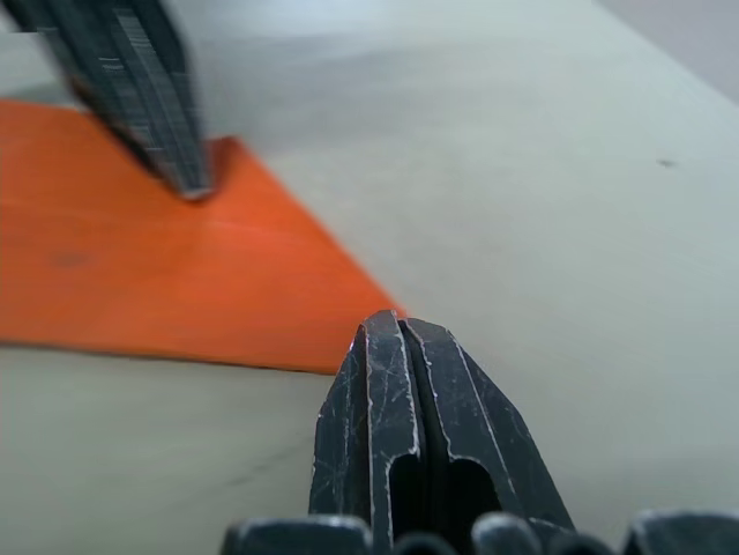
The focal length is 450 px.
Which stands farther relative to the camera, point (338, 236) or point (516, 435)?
point (338, 236)

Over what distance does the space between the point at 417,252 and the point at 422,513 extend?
0.081m

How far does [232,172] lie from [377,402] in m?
0.093

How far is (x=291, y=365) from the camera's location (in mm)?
96

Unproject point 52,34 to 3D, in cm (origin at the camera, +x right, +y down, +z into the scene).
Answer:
(-7.8, -5.9, 10.9)

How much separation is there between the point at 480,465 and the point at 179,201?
0.104 meters

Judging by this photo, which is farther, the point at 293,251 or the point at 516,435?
the point at 293,251

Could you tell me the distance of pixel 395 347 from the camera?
0.075 metres

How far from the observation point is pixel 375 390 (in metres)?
0.066

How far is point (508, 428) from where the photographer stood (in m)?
0.065

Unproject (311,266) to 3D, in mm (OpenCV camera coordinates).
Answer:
(-15, -2, 114)

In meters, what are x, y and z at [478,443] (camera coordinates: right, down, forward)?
(0.015, 0.023, 0.060)

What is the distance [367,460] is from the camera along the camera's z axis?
5.7 cm

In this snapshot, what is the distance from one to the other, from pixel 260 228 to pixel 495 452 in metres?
0.084

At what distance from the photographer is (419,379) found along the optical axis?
6.8 centimetres

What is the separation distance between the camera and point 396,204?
0.141m

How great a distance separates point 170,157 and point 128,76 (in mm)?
22

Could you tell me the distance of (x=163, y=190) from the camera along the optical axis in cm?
12.7

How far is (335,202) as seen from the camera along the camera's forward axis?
5.44 inches

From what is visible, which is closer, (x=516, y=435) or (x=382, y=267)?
(x=516, y=435)

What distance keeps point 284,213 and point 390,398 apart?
0.242ft
